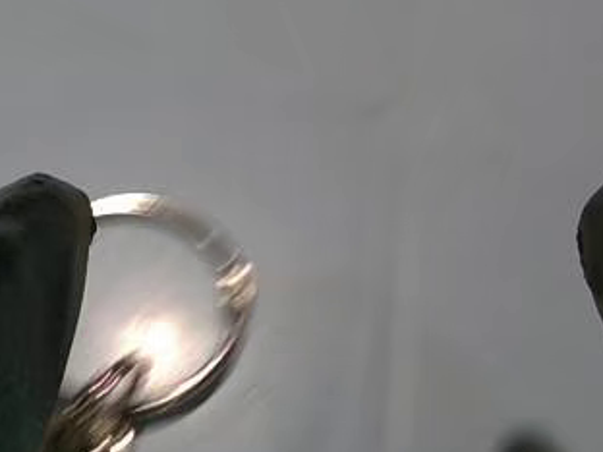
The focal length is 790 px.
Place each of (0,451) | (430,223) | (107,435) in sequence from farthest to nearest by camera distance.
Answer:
(430,223)
(107,435)
(0,451)

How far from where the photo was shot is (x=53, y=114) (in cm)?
16.0

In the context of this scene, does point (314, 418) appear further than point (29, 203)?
Yes

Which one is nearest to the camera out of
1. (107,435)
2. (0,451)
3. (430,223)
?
(0,451)

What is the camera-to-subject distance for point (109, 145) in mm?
159

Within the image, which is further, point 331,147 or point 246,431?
point 331,147

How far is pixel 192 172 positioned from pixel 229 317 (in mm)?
32

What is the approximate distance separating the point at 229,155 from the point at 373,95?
3.9 centimetres

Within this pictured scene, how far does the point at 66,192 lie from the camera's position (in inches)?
3.88

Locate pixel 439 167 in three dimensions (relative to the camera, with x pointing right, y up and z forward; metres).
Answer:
(0.030, 0.013, 0.173)

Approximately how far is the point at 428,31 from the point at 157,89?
0.233 feet

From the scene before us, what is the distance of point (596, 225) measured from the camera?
0.10m

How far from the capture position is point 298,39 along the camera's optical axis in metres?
0.18

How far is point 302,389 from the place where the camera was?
0.14 meters

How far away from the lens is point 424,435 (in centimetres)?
14.0

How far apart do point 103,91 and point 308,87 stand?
0.150 ft

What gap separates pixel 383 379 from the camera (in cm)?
14.4

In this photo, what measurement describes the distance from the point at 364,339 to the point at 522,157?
2.43 inches

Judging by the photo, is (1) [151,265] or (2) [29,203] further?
(1) [151,265]

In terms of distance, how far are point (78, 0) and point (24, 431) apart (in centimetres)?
12.6

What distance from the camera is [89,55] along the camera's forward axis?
0.559ft

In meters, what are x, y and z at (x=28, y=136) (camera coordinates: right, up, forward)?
(-0.056, 0.018, 0.156)

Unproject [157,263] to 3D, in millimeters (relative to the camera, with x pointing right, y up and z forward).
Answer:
(-27, -7, 147)
